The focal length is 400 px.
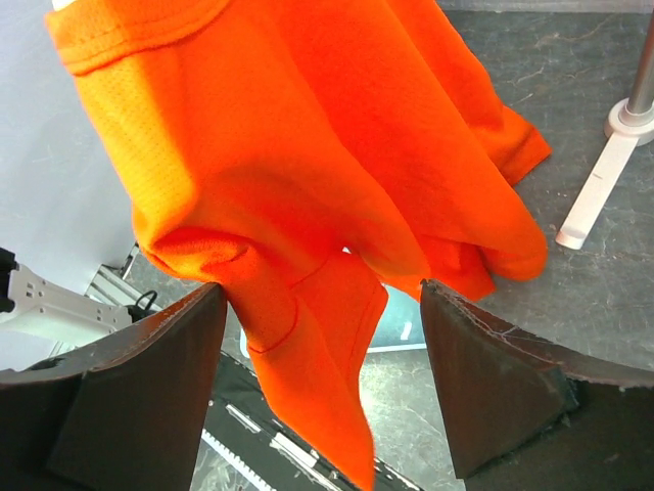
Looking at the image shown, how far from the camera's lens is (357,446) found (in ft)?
0.590

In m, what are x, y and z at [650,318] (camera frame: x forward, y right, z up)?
(0.437, 0.358, -0.079)

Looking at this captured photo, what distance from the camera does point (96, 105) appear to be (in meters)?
0.105

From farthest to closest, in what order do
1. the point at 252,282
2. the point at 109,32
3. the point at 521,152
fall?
the point at 521,152
the point at 252,282
the point at 109,32

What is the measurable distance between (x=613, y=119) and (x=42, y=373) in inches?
24.42

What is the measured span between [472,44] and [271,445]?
701 mm

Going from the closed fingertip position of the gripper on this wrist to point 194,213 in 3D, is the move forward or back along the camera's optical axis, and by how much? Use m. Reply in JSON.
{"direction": "back", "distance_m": 0.029}

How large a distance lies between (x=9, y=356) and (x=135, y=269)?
28.8cm

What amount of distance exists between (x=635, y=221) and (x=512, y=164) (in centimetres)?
15.5

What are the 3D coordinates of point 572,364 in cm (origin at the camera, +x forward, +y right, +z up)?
(7.3, 4.6, -2.2)

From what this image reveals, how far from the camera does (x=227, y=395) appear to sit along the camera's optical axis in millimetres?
628

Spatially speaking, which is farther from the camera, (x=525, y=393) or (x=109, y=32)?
(x=109, y=32)

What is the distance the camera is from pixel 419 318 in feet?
1.766

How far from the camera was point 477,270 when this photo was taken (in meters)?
0.474

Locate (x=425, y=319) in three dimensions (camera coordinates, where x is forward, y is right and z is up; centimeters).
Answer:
(14.4, 3.6, -2.6)

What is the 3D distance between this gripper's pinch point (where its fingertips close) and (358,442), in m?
0.080

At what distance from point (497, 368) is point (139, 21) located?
0.388 ft

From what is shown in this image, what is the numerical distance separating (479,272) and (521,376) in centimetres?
43.2

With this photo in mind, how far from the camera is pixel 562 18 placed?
23.51 inches

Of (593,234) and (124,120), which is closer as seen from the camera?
(124,120)

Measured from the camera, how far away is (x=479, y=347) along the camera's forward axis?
0.307 ft

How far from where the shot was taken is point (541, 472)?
0.073m

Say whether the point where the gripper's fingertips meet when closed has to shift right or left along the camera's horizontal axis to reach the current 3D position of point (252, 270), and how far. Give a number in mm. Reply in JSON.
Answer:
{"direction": "left", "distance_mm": 24}

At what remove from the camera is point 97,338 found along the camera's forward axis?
0.516 meters

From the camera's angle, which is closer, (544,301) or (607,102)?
(544,301)

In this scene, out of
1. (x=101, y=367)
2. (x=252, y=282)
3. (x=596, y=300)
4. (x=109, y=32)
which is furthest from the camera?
(x=596, y=300)

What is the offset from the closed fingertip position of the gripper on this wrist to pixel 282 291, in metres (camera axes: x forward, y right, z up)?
(0.001, -0.015, 0.000)
